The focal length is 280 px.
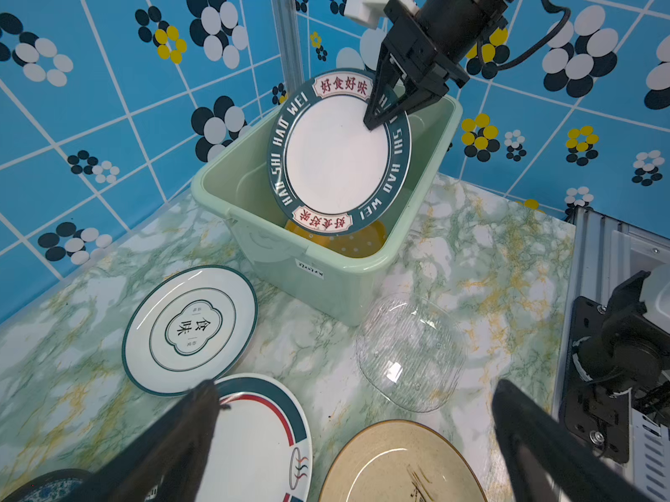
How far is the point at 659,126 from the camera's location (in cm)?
39.8

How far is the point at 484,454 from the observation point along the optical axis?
1.106ft

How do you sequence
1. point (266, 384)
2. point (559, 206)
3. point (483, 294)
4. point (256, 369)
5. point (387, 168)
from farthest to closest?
point (559, 206) > point (483, 294) > point (256, 369) > point (266, 384) > point (387, 168)

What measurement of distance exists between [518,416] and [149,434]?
97 mm

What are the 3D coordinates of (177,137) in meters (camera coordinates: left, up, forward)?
(0.316, 0.217, 0.580)

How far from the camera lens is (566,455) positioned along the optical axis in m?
0.064

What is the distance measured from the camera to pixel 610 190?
1.616 ft

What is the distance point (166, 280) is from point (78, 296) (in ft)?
0.470

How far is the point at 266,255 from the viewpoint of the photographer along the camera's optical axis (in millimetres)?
376

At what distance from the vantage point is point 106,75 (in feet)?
1.470

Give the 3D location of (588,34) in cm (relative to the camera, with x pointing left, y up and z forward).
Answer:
(-38.1, 30.4, 37.8)

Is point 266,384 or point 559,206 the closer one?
point 266,384

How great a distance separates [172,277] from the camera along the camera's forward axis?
47.0 cm

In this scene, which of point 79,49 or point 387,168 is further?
point 79,49

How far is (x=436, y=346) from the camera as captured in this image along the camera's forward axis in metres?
0.407

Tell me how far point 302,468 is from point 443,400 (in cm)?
18.7

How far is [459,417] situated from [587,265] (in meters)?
0.350

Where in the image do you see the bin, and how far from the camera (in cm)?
(347, 287), 31.3 cm
